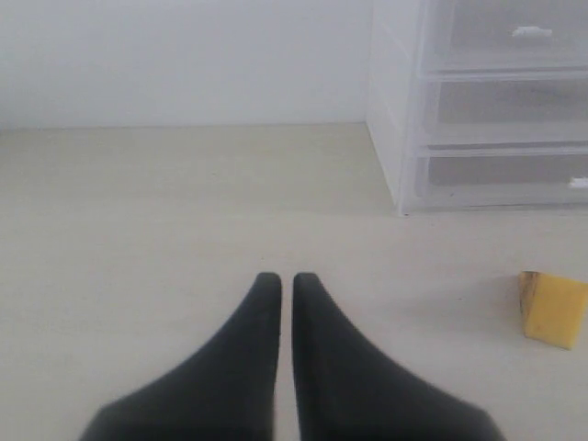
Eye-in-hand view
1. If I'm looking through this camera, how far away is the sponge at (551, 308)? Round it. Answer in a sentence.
It's roughly 33 cm from the lens.
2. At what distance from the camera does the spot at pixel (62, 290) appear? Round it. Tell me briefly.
40 cm, roughly.
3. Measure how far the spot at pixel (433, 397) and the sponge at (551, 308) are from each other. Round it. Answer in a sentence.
That's roughly 32 cm.
